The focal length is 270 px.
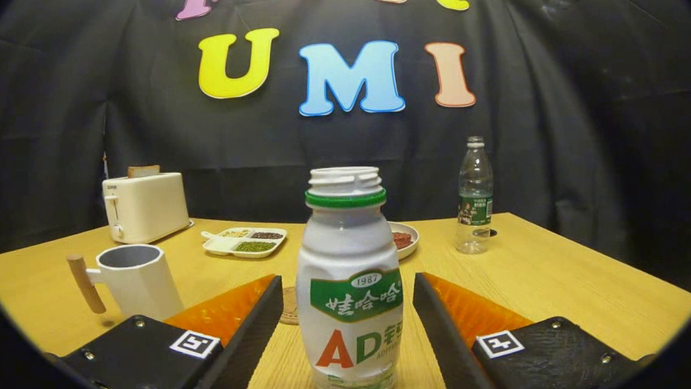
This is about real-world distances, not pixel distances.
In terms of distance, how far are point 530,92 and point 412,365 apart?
96.6cm

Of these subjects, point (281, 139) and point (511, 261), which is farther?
point (281, 139)

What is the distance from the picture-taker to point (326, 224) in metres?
0.118

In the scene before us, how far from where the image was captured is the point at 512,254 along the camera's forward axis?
0.374m

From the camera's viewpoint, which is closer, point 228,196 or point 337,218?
point 337,218

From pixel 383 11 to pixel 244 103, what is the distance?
0.602 metres

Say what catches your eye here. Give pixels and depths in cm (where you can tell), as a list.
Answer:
- small plate (405, 239)
- white cup (136, 278): 16.4 cm
- wooden table (562, 278): 25.7 cm
- clear water bottle (475, 197)
- round brown coaster (290, 305)
- white toaster (145, 205): 45.2 cm

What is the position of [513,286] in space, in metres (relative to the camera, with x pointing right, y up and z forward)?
(0.206, -0.137, 0.272)

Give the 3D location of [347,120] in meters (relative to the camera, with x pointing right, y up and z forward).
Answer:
(0.007, 0.252, 0.779)

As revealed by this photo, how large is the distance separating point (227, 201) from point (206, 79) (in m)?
0.470

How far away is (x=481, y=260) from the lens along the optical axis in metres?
0.371

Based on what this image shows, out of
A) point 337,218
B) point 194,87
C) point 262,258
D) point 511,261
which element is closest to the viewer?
point 337,218

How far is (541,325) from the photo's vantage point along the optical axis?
69 mm

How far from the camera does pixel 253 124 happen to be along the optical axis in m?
0.766

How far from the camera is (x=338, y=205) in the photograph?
0.370ft

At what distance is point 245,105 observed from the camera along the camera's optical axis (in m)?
0.756

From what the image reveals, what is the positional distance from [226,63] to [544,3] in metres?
1.243

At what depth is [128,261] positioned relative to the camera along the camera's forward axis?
20.2 cm
